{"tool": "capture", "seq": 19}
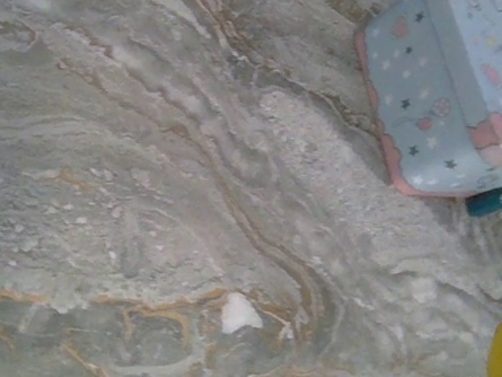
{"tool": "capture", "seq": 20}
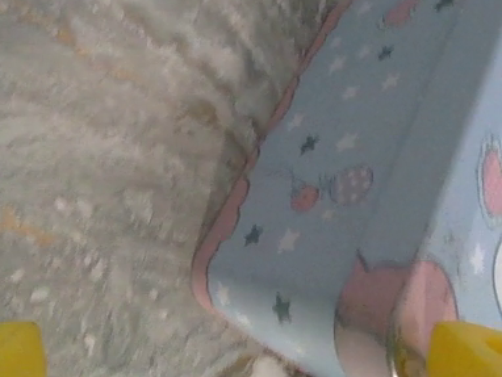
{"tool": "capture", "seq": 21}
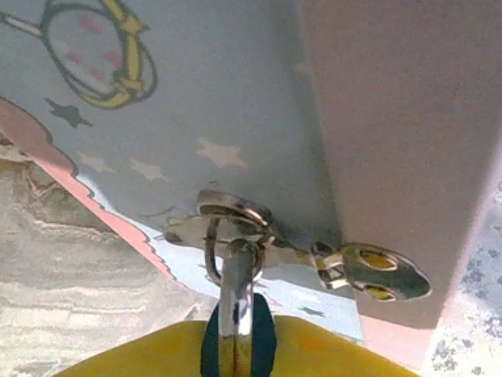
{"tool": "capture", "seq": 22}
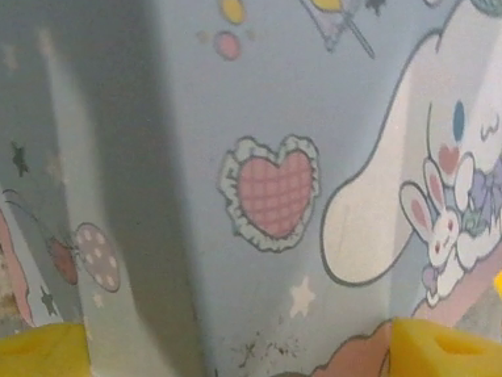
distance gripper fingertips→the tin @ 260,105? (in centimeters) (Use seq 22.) 5.0
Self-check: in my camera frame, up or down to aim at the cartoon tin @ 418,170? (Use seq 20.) up
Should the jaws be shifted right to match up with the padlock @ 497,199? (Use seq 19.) yep
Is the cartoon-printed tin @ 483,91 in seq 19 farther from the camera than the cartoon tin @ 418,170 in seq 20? yep
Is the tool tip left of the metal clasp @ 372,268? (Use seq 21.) yep
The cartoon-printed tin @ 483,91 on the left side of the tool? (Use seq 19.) nope
